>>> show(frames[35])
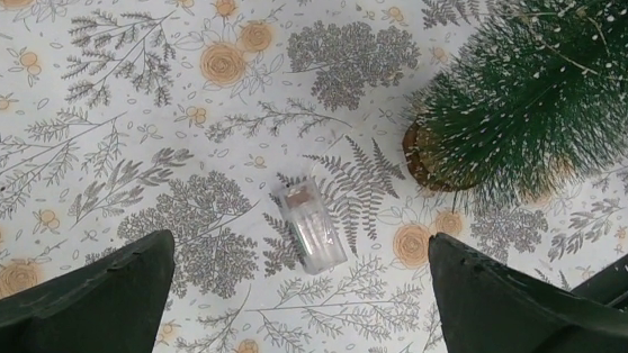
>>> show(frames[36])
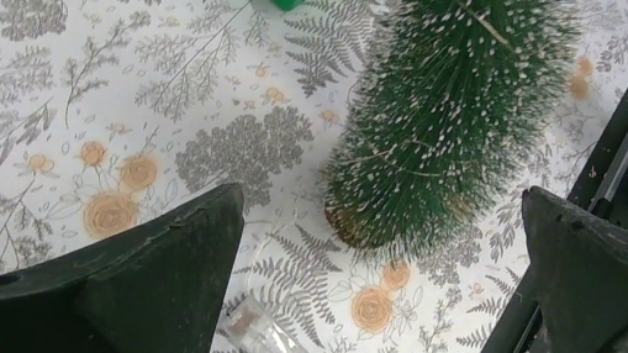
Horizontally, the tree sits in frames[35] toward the right.
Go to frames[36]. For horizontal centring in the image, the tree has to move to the left.
